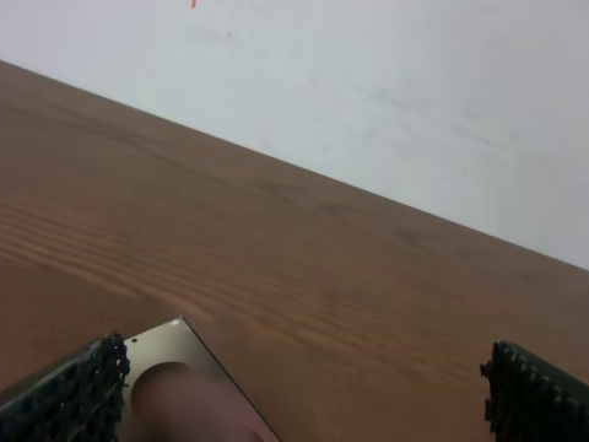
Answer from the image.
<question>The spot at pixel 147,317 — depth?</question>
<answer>Looks like 0.304 metres.</answer>
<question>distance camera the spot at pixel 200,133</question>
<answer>0.599 metres from the camera.</answer>
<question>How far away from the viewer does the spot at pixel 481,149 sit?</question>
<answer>Roughly 0.587 metres from the viewpoint.</answer>
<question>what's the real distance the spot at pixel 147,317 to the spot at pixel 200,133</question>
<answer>Roughly 0.359 metres in a straight line.</answer>
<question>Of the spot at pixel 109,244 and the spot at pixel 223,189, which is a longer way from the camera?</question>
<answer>The spot at pixel 223,189 lies farther out.</answer>
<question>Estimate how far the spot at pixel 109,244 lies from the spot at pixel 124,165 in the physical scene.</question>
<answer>Close to 0.145 metres.</answer>
